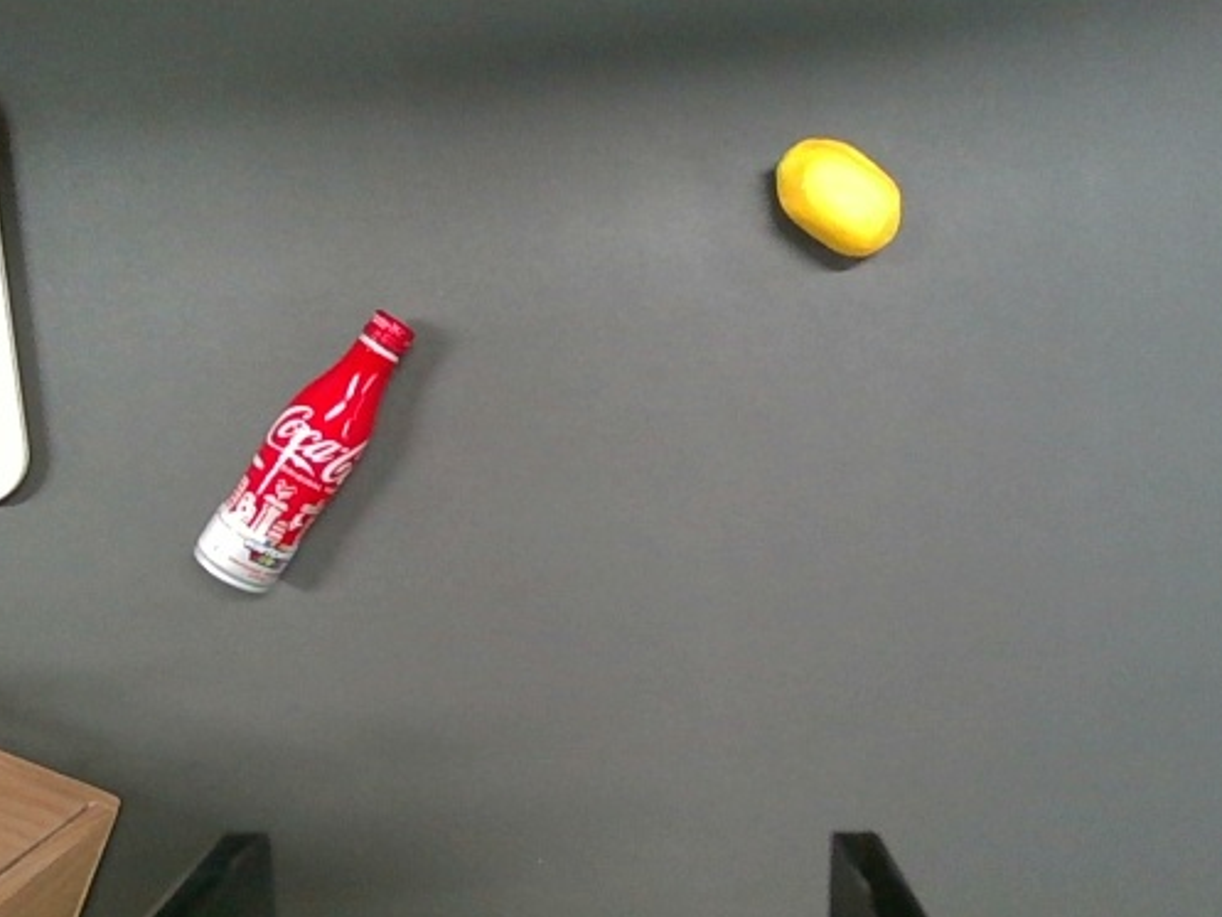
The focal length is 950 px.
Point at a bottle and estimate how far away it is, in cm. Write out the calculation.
Position in the image: (301, 456)
Endpoints: (224, 581), (397, 321)
Span in the image = sqrt((397 - 224)^2 + (581 - 321)^2) = 312 px
True span: about 19.0 cm
Depth = focal length * true span / span in the image = 950 * 19.0 / 312 = 57.9 cm
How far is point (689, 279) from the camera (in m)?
0.602
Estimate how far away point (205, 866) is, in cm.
12.9
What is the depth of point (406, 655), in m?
0.627
